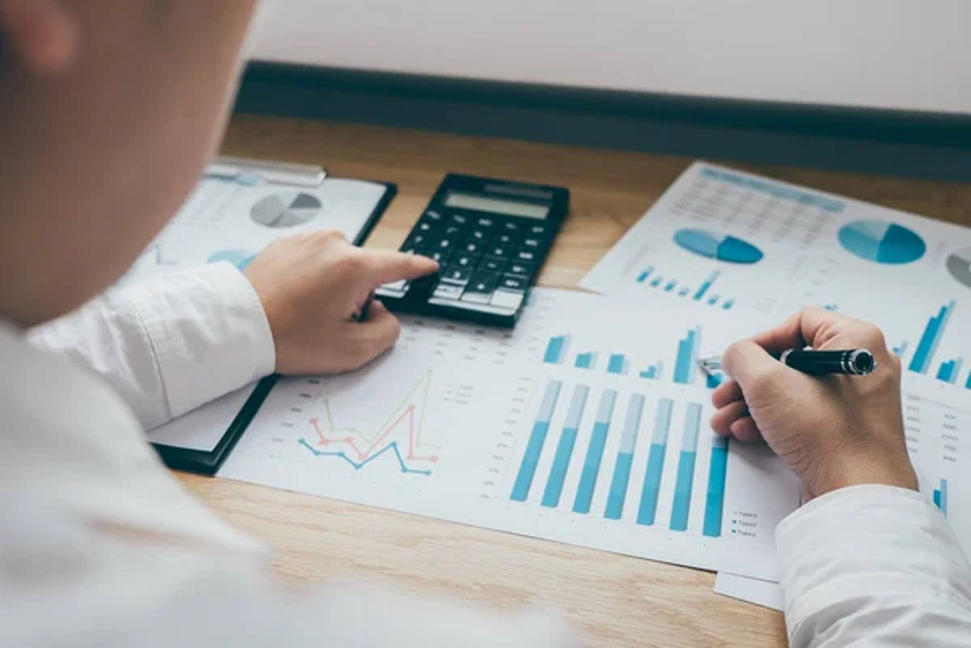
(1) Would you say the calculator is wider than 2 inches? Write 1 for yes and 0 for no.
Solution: 1
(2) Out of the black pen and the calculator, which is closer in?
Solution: The black pen.
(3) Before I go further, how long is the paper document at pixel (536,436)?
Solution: 11.7 inches.
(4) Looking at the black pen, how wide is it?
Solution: 0.6 inches.
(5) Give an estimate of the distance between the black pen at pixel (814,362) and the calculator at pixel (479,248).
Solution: 9.6 inches.
